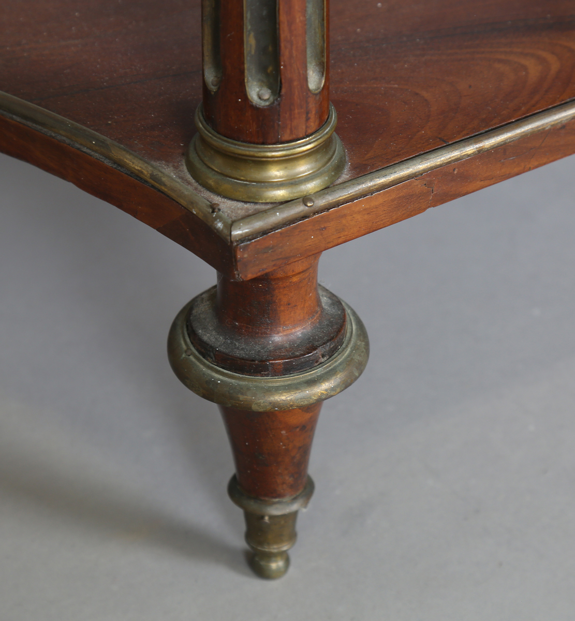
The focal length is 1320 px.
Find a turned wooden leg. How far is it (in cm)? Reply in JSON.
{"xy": [270, 386], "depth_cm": 41.3}
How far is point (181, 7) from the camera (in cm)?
47.9
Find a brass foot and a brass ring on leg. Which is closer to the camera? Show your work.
Brass foot: at (270, 528), depth: about 48.3 cm
Brass ring on leg: at (268, 386), depth: about 41.3 cm
Depths: 41.3 < 48.3
Closer: brass ring on leg
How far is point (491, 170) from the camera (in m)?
0.40
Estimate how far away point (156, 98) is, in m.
0.41
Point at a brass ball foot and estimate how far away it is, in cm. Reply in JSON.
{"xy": [269, 564], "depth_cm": 49.9}
